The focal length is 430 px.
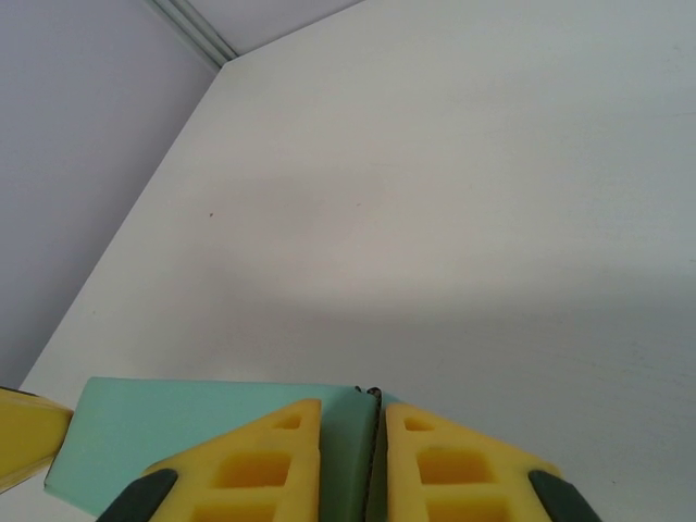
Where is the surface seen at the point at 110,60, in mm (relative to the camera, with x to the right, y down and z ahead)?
(-334, -279, 585)

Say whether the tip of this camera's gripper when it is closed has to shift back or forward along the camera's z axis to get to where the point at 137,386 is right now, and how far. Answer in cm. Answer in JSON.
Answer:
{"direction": "forward", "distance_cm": 5.3}

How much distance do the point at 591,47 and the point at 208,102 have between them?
1.726ft

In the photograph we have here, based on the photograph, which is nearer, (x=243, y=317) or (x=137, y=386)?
(x=137, y=386)

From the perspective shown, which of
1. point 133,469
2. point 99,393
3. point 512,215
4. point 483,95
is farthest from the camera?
point 483,95

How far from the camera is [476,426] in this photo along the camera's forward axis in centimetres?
16.9

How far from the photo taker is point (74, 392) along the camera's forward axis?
41.0 cm

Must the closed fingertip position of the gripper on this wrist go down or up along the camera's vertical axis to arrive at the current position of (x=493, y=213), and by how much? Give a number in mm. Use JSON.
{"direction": "up", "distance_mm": 60}

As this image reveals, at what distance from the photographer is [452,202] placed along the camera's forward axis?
236 mm

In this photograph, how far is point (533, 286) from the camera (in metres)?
0.184

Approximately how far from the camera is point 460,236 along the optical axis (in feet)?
0.726

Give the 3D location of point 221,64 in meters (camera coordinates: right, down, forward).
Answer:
(-0.207, -0.315, 0.679)

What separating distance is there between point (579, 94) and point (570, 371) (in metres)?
0.147

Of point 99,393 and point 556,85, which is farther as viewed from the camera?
point 556,85

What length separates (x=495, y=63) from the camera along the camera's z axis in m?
0.271

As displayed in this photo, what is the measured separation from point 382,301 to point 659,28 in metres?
0.195

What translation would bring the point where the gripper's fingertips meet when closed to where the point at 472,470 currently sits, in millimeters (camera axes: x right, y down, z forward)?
(20, 0, -22)

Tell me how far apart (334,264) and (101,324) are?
1.051 feet

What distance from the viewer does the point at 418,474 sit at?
0.063 meters

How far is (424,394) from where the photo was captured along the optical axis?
190mm

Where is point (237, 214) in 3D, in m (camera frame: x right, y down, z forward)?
(-0.102, -0.042, 0.385)

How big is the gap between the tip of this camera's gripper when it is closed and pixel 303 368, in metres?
0.153

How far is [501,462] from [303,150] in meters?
0.336

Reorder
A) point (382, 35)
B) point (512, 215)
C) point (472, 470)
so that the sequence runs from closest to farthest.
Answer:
point (472, 470) → point (512, 215) → point (382, 35)

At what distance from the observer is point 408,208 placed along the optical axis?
0.837ft

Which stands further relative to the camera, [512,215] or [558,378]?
[512,215]

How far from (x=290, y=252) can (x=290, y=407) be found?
0.736 feet
